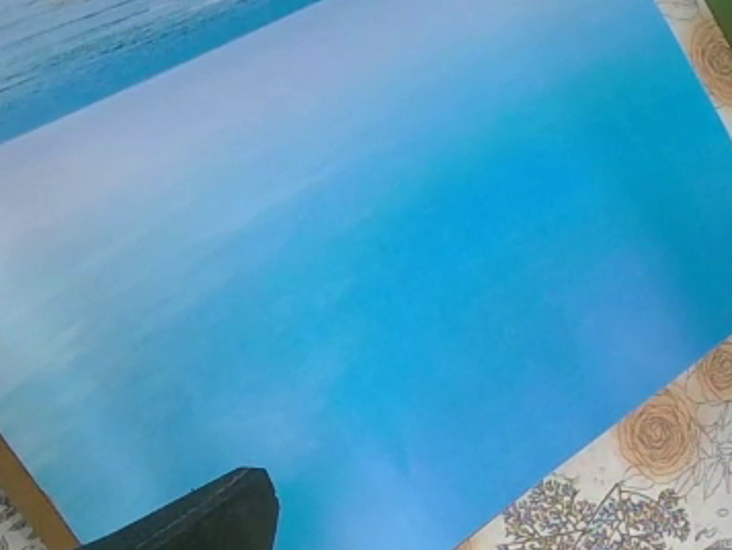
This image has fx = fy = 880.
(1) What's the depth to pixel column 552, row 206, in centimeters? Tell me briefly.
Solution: Pixel column 552, row 206 appears at a camera distance of 34.9 cm.
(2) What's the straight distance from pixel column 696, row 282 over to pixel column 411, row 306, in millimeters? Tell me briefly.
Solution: Pixel column 411, row 306 lies at a distance from pixel column 696, row 282 of about 125 mm.
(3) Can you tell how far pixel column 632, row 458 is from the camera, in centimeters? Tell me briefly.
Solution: Pixel column 632, row 458 has a depth from the camera of 34.2 cm.
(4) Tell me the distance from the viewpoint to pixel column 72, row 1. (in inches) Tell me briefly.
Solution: The distance between the lens and pixel column 72, row 1 is 12.8 in.
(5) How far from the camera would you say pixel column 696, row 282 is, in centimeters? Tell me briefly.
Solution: Pixel column 696, row 282 has a depth from the camera of 35.6 cm.
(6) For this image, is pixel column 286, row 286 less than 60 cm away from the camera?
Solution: yes
